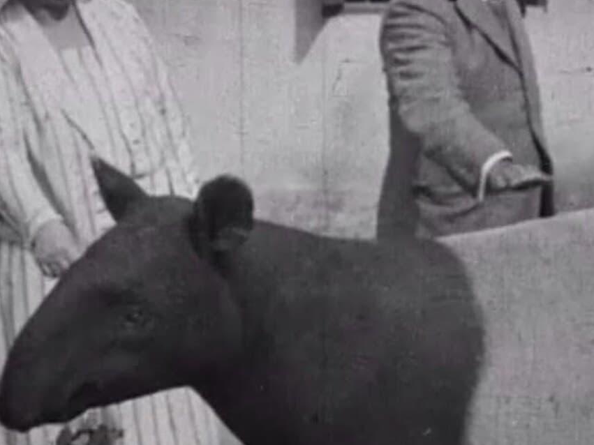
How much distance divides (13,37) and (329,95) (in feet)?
13.5

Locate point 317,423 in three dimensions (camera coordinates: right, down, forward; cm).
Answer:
(4, 36, 514)

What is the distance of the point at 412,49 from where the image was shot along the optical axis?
22.0ft

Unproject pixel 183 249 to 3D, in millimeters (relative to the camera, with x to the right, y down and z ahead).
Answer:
(-196, 47, 5020)

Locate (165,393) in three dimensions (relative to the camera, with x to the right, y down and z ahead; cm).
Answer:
(-30, 40, 670)

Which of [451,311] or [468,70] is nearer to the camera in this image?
[451,311]

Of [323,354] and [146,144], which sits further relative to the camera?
[146,144]

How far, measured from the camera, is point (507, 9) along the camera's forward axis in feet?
22.6

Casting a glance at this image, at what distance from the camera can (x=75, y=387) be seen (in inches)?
197

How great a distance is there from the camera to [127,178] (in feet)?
16.9

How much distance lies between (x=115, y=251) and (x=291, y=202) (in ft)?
16.6

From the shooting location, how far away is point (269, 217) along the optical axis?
32.5 feet

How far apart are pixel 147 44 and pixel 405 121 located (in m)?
0.65

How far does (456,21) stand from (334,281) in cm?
172

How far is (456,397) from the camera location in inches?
201

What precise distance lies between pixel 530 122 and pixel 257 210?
3155 millimetres

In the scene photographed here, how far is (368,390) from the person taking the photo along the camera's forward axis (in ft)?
16.8

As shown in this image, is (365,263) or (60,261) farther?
(60,261)

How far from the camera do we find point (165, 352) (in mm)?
5060

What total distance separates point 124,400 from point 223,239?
0.37 m

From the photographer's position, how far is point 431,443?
16.7 ft
